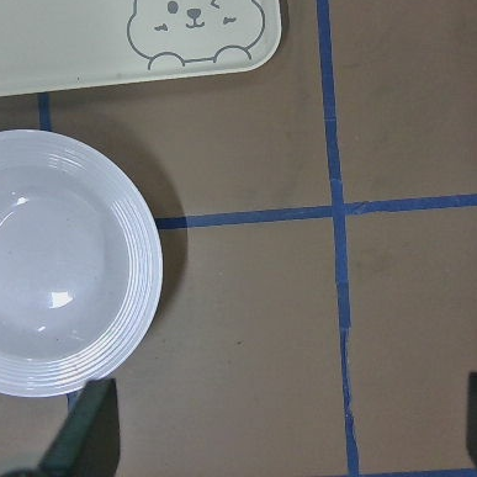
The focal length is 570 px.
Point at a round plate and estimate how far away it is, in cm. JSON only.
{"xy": [28, 258], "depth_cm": 49.9}
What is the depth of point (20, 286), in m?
0.501
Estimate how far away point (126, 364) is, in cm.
50.7
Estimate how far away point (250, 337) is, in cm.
49.9
